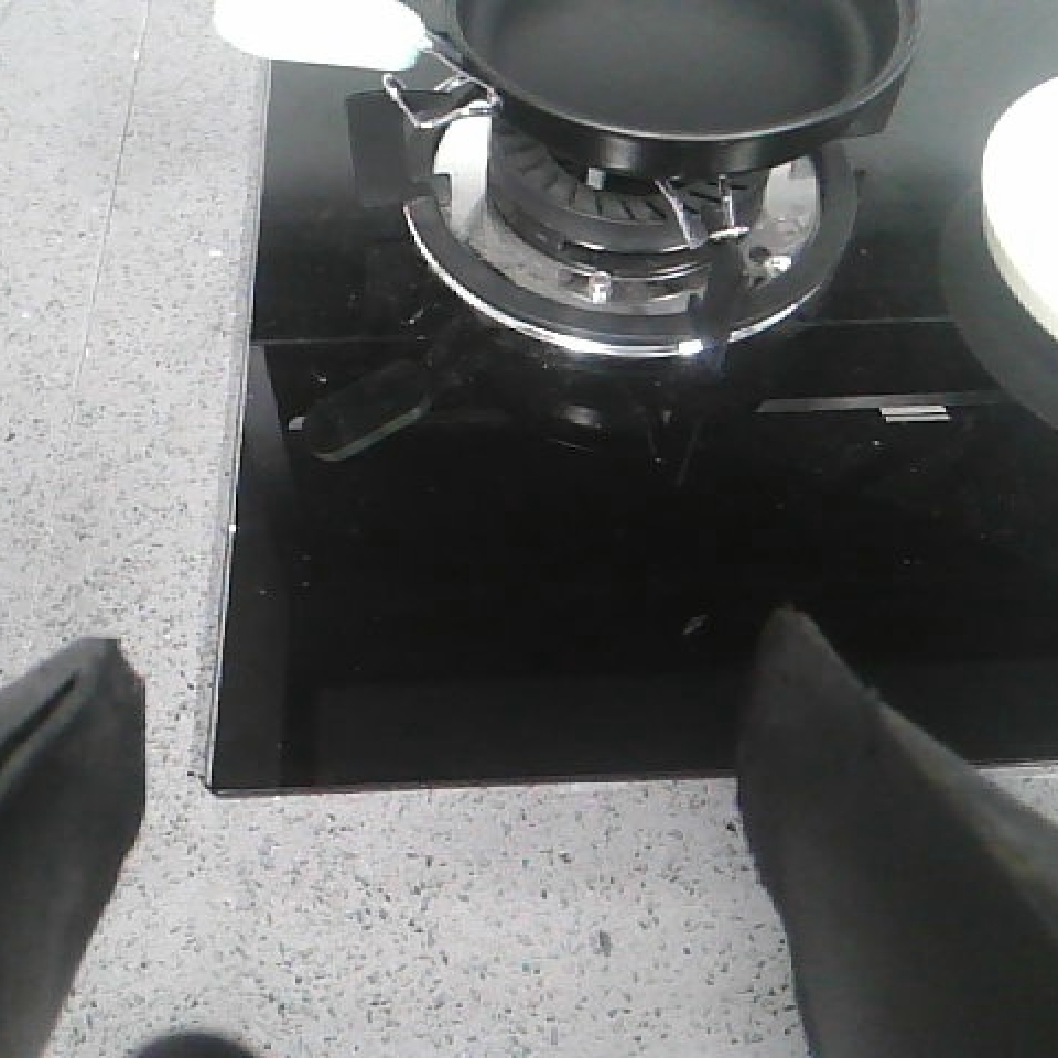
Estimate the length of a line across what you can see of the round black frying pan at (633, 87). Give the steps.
Actual size ≈ 12.9 cm
Edges: (494, 89), (898, 89)
Size in the image = 898 − 494 = 404 px
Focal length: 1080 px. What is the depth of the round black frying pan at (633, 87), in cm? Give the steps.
Distance = focal length × actual size / size in the image = 1080 × 12.9 / 404 = 34.5 cm
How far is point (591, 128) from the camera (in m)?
0.340
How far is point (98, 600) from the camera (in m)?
0.343
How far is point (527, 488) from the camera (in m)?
0.364
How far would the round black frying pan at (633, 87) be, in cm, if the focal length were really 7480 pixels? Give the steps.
Distance = focal length × actual size / size in the image = 7480 × 12.9 / 404 = 238.8 cm
